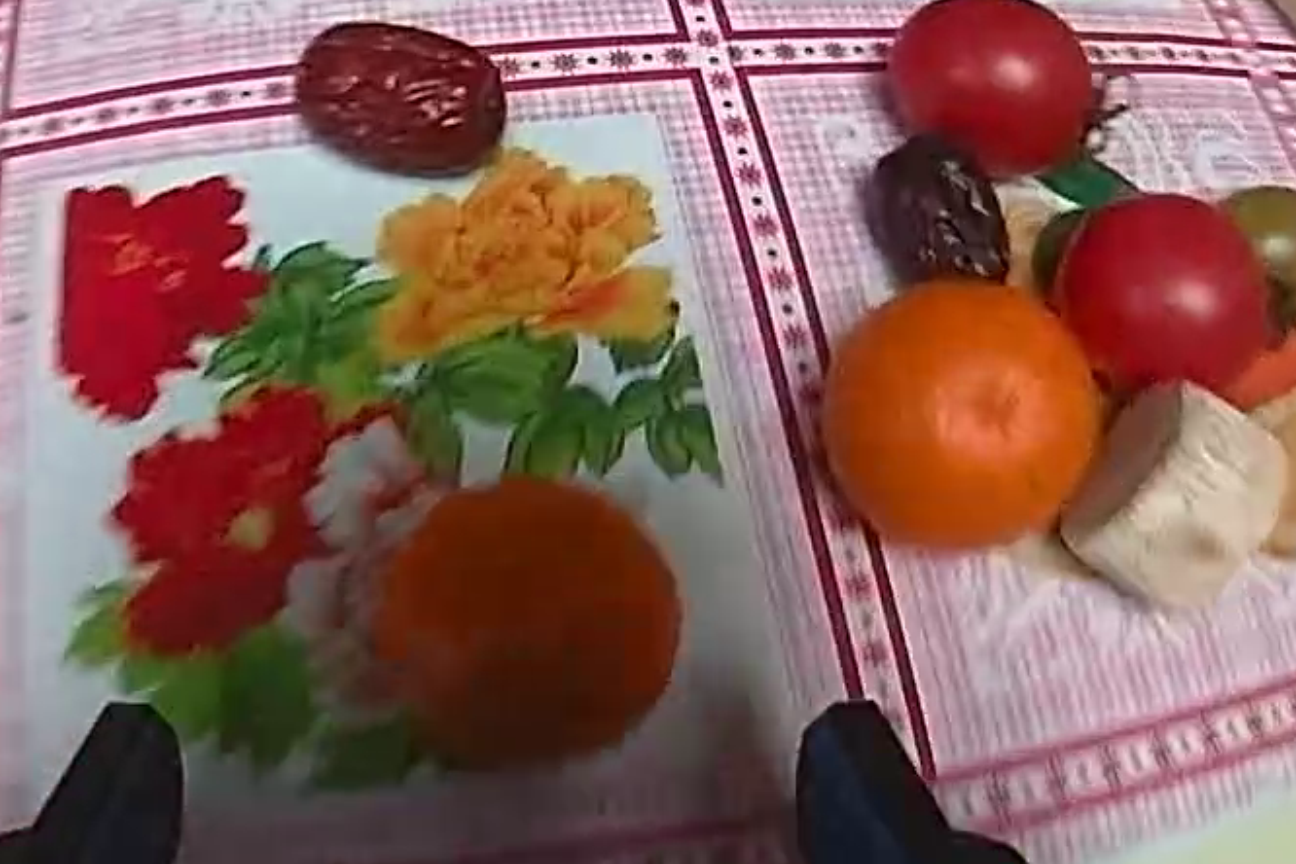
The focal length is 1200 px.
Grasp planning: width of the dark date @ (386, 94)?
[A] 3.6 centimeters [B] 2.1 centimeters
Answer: [B]
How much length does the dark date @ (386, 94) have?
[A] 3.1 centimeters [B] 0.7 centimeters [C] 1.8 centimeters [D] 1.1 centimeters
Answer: [A]
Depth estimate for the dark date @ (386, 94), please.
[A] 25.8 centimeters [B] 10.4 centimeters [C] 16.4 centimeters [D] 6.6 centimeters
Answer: [C]
